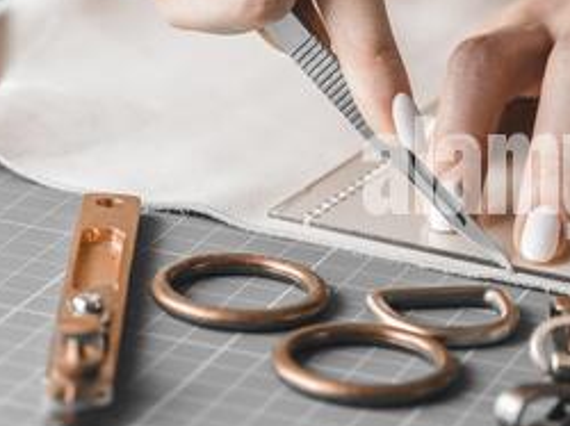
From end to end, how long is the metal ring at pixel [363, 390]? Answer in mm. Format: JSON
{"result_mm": 38}
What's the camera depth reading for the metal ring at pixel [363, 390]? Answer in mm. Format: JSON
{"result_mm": 561}
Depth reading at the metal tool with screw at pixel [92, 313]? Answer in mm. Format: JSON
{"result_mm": 580}
